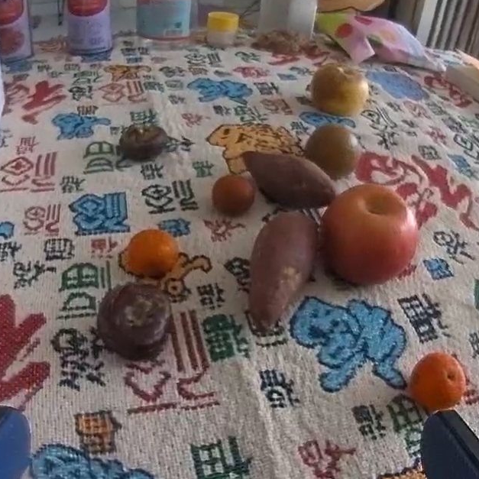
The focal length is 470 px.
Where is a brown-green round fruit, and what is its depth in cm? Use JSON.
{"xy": [332, 145], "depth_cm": 38.2}
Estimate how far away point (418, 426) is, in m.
0.242
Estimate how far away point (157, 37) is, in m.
0.598
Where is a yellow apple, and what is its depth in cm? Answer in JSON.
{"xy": [336, 87], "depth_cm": 47.1}
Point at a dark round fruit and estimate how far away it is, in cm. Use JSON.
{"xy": [137, 314], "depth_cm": 25.6}
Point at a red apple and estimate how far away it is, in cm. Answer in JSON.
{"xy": [370, 231], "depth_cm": 28.5}
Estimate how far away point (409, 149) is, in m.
0.461
